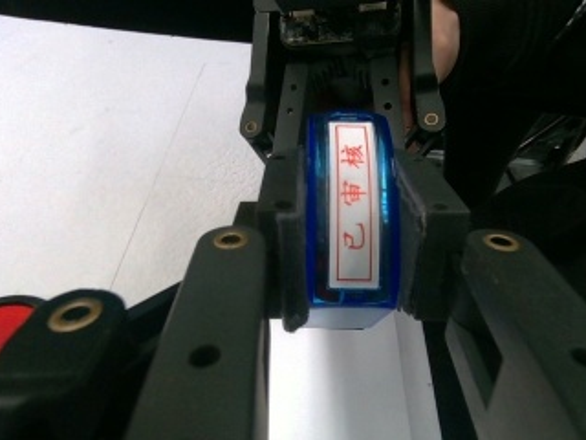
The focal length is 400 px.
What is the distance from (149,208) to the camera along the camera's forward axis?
0.990 feet

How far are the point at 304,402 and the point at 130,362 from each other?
169 mm

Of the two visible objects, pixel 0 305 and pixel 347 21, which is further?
pixel 0 305

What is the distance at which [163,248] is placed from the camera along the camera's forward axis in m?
0.279

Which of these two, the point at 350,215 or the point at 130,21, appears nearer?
the point at 350,215

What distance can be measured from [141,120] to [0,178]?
0.393 feet

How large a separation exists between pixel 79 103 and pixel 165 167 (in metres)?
0.128

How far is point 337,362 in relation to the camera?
231 mm

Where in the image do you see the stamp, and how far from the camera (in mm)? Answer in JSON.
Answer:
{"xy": [350, 220], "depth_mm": 106}

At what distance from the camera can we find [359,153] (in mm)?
115

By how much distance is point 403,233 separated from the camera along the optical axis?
10.0cm

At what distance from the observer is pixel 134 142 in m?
0.352

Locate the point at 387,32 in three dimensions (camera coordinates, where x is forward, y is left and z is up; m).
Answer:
(0.149, -0.036, 0.072)

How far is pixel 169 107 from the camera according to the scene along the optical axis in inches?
15.36

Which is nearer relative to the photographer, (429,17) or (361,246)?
(361,246)

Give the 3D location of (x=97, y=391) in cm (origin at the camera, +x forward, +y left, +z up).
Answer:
(5.7, 2.7, -2.4)

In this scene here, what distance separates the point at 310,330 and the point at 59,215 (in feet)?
0.648

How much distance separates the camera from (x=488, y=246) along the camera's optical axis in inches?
3.00
